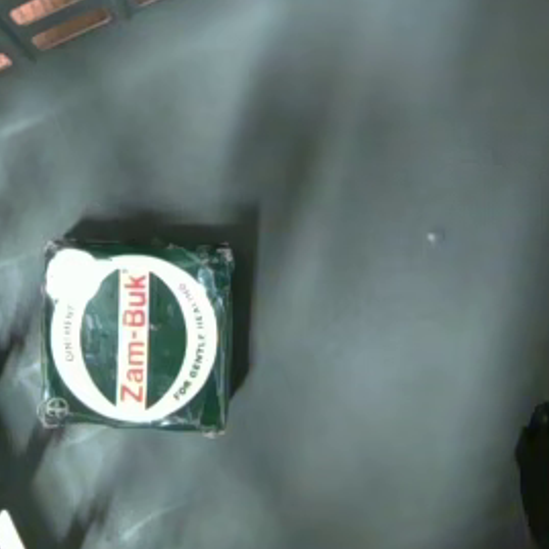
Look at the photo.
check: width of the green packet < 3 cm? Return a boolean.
false
